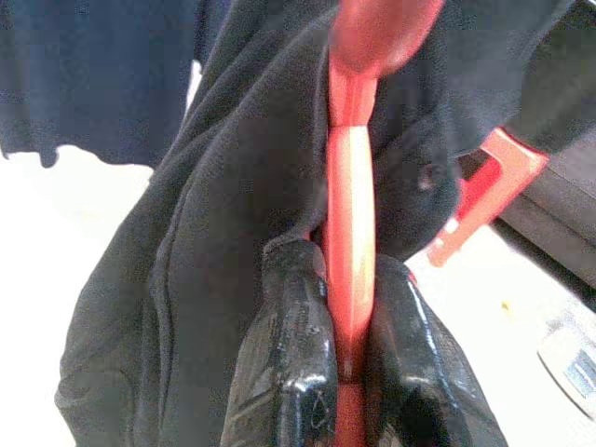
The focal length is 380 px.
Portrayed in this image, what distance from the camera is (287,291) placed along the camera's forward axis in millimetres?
72

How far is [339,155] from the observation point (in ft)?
0.257

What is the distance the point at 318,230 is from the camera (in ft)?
0.309

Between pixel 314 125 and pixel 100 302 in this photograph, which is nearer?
pixel 314 125

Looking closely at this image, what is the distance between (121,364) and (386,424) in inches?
6.23

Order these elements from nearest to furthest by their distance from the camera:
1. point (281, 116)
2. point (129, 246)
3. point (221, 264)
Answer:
point (281, 116) < point (221, 264) < point (129, 246)

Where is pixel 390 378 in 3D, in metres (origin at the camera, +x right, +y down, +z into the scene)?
(0.014, 0.024, 0.060)

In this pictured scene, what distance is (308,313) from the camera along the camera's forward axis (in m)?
0.067

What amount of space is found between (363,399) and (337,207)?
0.121 ft

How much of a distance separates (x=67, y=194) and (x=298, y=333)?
3.173 feet

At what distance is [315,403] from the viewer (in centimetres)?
5.6

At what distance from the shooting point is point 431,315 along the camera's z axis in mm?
69

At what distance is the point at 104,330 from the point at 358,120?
6.01 inches

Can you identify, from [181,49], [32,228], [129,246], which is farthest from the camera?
[32,228]

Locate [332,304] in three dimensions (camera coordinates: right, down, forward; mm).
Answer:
(6, 15, 72)

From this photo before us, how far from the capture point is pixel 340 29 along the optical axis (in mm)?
68

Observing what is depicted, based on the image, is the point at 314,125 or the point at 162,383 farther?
the point at 162,383

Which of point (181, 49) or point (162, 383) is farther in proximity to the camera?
point (181, 49)

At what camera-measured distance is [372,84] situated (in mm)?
74

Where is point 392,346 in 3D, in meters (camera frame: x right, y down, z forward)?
(0.015, 0.020, 0.063)

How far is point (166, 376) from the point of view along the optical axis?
0.509 ft

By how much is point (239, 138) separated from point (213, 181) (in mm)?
16
